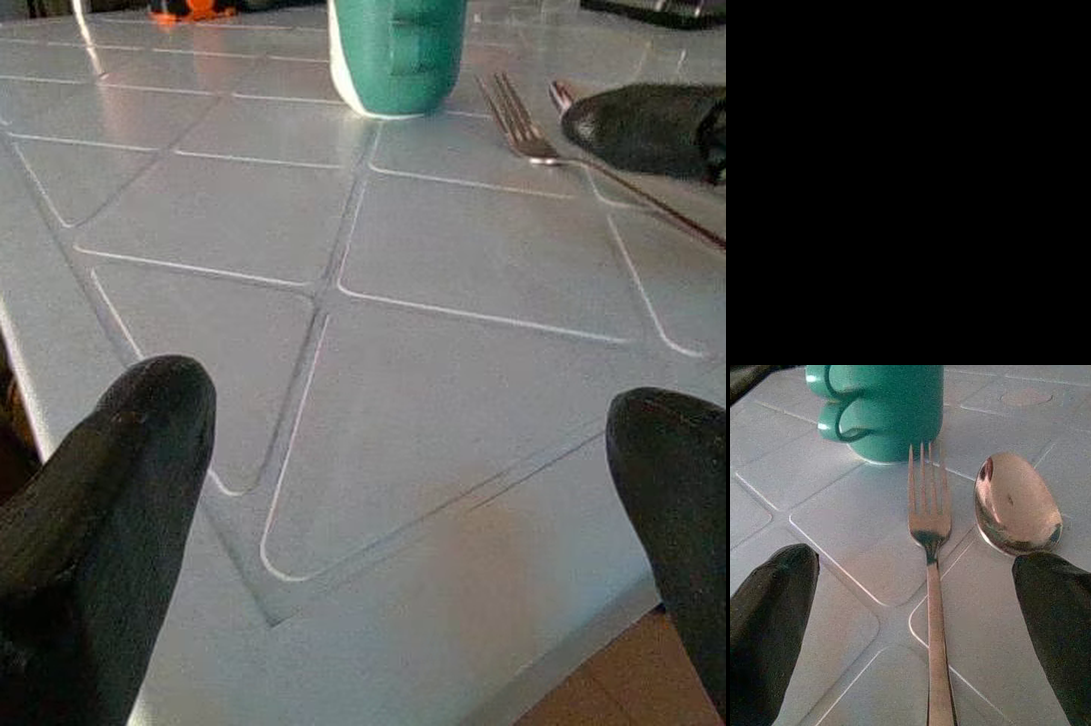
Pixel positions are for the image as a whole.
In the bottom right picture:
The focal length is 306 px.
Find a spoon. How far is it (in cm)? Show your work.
Pixel: (1016, 502)
Endpoints: (975, 510), (1052, 496)
Apparent size = sqrt((1052 - 975)^2 + (510 - 496)^2) = 78 px
True size: about 3.7 cm
Depth = focal length * true size / apparent size = 306 * 3.7 / 78 = 14.5 cm
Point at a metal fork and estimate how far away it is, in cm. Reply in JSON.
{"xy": [931, 560], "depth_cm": 14.5}
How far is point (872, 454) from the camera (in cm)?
20.9
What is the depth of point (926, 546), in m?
0.15
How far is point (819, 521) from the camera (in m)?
0.18
